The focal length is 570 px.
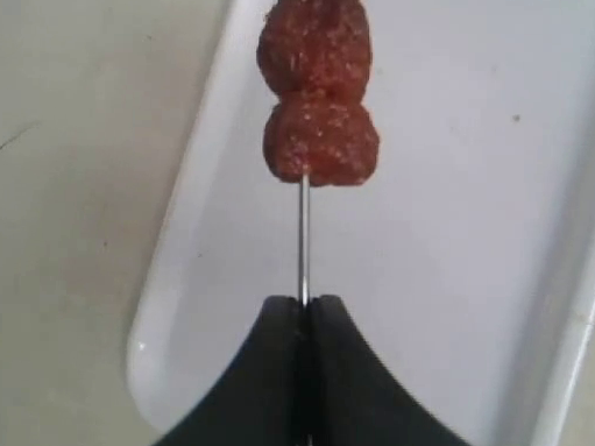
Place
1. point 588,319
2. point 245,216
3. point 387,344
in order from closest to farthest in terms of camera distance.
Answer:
point 588,319 → point 387,344 → point 245,216

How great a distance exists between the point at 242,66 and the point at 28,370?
231 millimetres

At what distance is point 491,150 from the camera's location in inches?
7.89

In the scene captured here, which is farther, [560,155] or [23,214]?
[23,214]

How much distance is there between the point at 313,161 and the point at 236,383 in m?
0.04

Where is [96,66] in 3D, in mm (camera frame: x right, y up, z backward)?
(-128, 99, -360)

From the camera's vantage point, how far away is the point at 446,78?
21.3 centimetres

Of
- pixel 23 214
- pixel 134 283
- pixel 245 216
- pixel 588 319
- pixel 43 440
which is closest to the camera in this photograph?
pixel 588 319

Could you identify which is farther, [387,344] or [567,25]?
[387,344]

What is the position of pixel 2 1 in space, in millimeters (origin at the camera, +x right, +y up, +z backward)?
(-235, 176, -450)

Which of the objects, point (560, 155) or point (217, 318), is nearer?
point (560, 155)

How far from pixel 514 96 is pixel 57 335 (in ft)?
0.94

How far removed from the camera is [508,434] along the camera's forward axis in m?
0.19

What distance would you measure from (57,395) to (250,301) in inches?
6.12

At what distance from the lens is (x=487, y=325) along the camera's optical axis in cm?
19.6

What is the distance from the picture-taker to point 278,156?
0.11 meters

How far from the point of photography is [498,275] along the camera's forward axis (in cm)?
19.5

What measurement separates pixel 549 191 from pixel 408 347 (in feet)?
0.24

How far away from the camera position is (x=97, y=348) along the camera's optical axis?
324 mm

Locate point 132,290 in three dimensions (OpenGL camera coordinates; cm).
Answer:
(-8.9, -3.6, -31.2)

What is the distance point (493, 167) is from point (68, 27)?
0.31 m

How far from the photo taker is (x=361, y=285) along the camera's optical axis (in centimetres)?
22.6

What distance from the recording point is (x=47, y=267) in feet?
1.19
